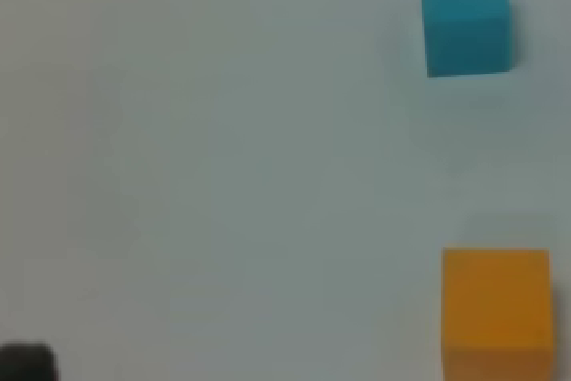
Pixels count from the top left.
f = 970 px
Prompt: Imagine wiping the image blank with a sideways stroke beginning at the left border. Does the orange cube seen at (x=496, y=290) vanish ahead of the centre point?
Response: No.

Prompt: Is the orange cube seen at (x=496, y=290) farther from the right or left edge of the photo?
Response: Left.

